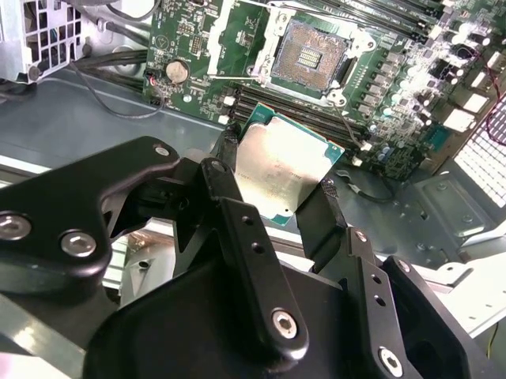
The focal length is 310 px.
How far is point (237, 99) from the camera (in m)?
0.303
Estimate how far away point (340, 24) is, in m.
0.268
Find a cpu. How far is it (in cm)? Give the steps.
Position in the image: (282, 169)
Edges: (239, 144), (313, 189)
Size in the image = √((313 − 239)² + (189 − 144)²) = 87 px
Actual size ≈ 4.2 cm
Distance = focal length × actual size / size in the image = 310 × 4.2 / 87 = 15.0 cm
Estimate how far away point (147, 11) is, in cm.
28.2
